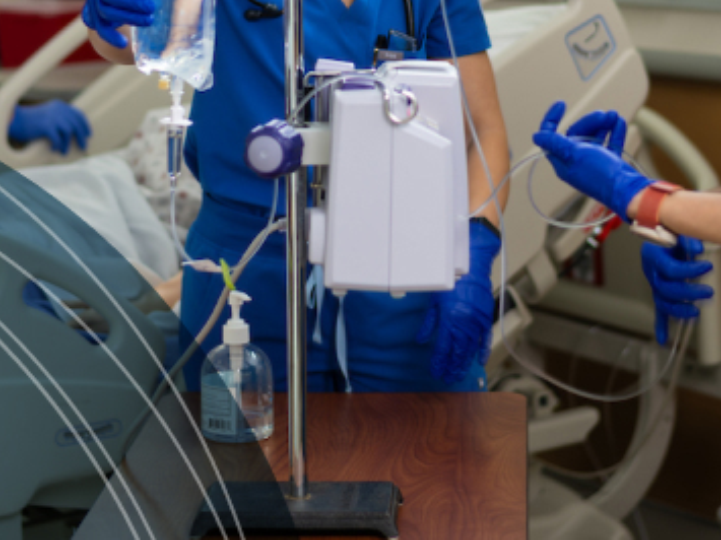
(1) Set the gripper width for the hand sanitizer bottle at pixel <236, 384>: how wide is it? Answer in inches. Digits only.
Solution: 2.8
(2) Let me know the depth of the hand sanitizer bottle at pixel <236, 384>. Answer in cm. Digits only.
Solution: 189.9
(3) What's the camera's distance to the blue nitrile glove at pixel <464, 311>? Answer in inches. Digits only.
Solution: 81.7
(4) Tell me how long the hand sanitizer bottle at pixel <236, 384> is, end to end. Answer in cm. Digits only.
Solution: 15.1
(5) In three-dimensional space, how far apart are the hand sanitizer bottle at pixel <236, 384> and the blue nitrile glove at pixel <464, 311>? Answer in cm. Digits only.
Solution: 30.1
